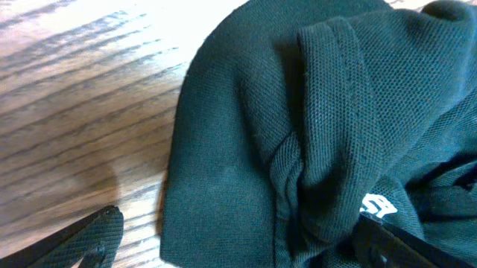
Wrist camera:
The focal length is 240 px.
Operator: gripper has to go right for the small white logo? Return JSON.
Robot: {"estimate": true}
Operator: If you want to line up with the cloth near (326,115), is it a left or a right move? Return JSON.
Robot: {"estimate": "right"}
